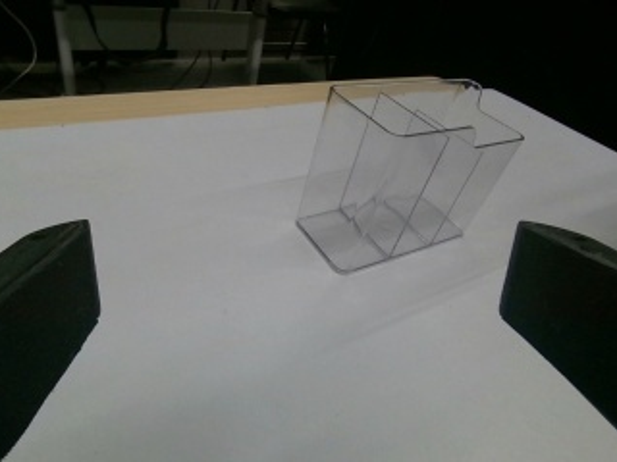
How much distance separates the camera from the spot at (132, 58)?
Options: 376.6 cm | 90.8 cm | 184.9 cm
184.9 cm

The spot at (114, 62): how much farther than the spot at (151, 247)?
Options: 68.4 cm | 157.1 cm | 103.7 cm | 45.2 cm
157.1 cm

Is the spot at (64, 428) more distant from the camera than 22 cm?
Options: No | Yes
No

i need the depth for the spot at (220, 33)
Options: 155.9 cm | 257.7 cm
155.9 cm

